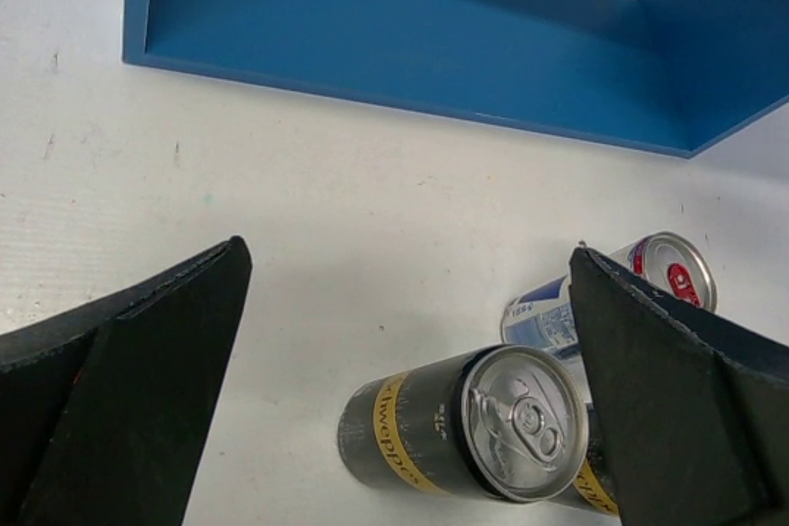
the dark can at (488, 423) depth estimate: 8.0 inches
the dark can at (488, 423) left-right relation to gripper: Right
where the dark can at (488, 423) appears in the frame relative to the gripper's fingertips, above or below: Below
